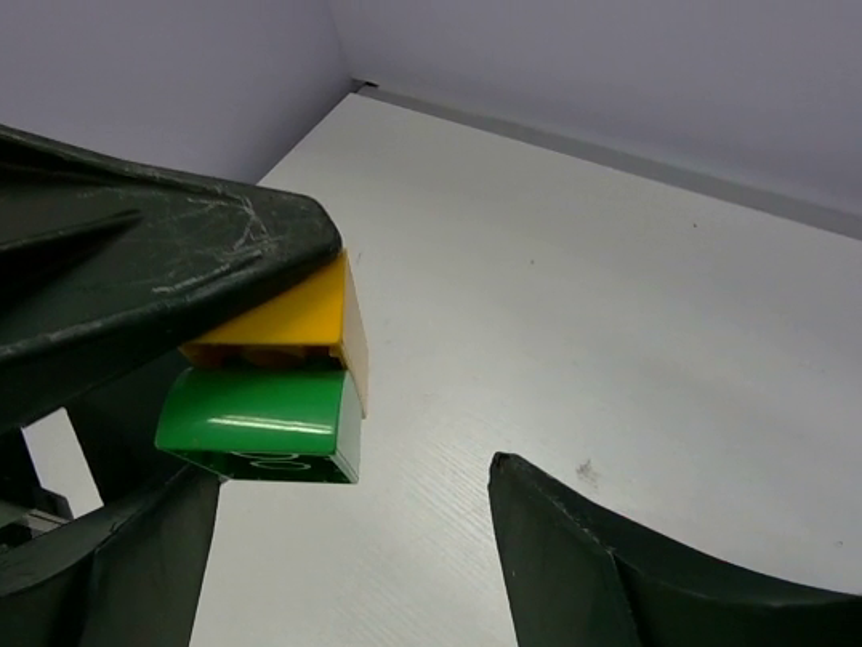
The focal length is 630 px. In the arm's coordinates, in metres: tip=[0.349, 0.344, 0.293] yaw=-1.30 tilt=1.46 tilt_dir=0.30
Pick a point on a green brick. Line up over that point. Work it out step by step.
Green brick: at (247, 425)
Going straight down, the gripper lands at: (350, 466)
Gap right in the picture ≈ -0.004 m
Gap up in the picture ≈ -0.012 m (measured parallel to the ground, though from here the point appears above the landing spot)
Picture right, in the arm's axes = (cos(yaw), sin(yaw)) = (cos(-1.30), sin(-1.30)) = (0.267, -0.964)
Picture up, in the arm's axes = (-sin(yaw), cos(yaw)) = (0.964, 0.267)
Move = gap right · picture right + gap up · picture up = -0.004 · (0.267, -0.964) + (-0.012) · (0.964, 0.267) = (-0.013, 0.001) m
Goal = tip + move = (0.349, 0.344) + (-0.013, 0.001) = (0.336, 0.345) m
Length of the move = √((-0.013)² + 0.001²) = 0.013 m
Lined up before moving (within 0.02 m)? 0.013 < 0.02, so yes
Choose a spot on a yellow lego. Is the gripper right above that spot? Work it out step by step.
Yellow lego: at (311, 324)
Going straight down, the gripper lands at: (350, 466)
Gap right in the picture ≈ 0.010 m (measured parallel to the ground, though from here the point appears left of the landing spot)
Gap up in the picture ≈ 0.001 m
Picture right, in the arm's axes = (cos(yaw), sin(yaw)) = (cos(-1.30), sin(-1.30)) = (0.267, -0.964)
Picture up, in the arm's axes = (-sin(yaw), cos(yaw)) = (0.964, 0.267)
Move = gap right · picture right + gap up · picture up = 0.010 · (0.267, -0.964) + 0.001 · (0.964, 0.267) = (0.004, -0.009) m
Goal = tip + move = (0.349, 0.344) + (0.004, -0.009) = (0.353, 0.335) m
Length of the move = √(0.004² + (-0.009)²) = 0.010 m
Lined up (within 0.02 m)? 0.010 < 0.02, so yes
